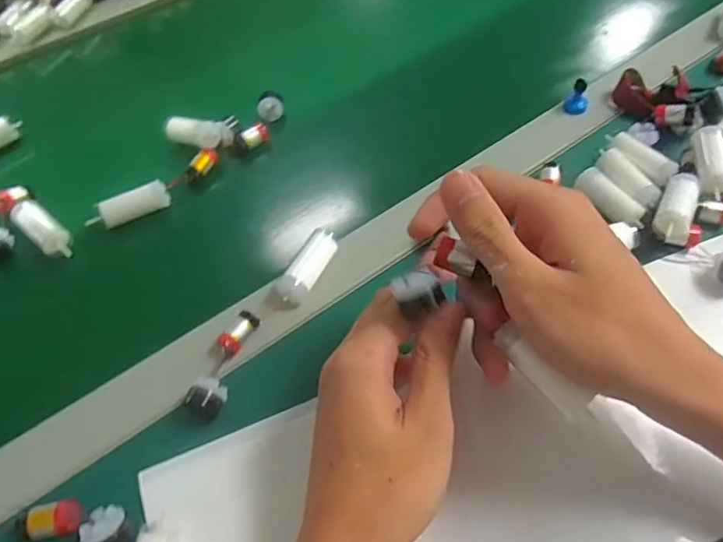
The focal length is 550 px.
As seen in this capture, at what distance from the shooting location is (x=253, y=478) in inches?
11.59

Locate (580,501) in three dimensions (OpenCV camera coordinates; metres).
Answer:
(0.102, 0.108, 0.257)

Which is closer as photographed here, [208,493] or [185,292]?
[208,493]

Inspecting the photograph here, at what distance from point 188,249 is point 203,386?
0.562 feet

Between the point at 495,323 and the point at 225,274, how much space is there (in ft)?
0.926

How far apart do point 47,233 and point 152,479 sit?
0.675 feet

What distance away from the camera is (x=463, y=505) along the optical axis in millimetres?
274

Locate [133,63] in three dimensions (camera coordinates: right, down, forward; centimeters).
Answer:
(-28.5, -26.0, 68.8)

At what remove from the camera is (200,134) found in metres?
0.441

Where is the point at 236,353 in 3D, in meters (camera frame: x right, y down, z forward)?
(-0.076, 0.051, 0.336)

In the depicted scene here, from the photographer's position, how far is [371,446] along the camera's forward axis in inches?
8.94

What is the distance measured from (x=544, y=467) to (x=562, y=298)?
0.331 ft

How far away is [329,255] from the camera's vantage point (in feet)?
1.208

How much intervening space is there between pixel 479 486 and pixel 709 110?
356 mm

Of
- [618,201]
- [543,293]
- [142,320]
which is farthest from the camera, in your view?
[142,320]

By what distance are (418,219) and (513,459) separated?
13.0 cm

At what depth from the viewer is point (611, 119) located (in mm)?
451

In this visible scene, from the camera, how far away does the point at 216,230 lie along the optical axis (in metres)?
0.459

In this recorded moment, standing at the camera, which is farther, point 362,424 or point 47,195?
point 47,195

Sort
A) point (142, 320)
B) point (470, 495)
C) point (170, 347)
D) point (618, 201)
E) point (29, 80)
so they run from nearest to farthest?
point (470, 495), point (170, 347), point (618, 201), point (142, 320), point (29, 80)

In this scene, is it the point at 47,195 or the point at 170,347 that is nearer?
the point at 170,347

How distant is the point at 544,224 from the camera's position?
0.236m

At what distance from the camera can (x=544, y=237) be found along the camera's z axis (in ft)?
0.775
